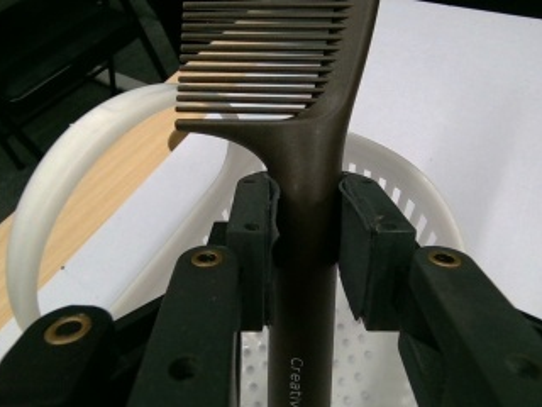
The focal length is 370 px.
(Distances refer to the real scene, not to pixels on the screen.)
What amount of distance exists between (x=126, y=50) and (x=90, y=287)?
1631 mm

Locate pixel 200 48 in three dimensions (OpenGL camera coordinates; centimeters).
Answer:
(-1.9, 4.2, -10.0)

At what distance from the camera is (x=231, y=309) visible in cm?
6.1

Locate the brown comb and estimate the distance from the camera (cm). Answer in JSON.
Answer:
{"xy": [305, 153], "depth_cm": 9.7}

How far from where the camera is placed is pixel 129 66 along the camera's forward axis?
60.06 inches

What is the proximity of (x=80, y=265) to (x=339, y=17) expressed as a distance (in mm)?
216

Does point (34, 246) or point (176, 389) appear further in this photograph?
point (34, 246)

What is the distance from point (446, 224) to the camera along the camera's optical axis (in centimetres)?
11.6

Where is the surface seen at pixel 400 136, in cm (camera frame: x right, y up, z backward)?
(9.4, 4.9, -26.5)

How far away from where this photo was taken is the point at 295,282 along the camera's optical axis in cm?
10.1

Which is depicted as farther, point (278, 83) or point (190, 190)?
point (190, 190)

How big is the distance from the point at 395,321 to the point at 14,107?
0.969 metres

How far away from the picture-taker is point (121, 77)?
1.486m

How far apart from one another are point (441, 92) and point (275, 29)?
0.235 m

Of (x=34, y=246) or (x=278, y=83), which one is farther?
(x=278, y=83)

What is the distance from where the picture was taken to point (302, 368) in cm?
10.6

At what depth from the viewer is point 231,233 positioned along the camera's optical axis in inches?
3.07

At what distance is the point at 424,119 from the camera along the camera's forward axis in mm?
272
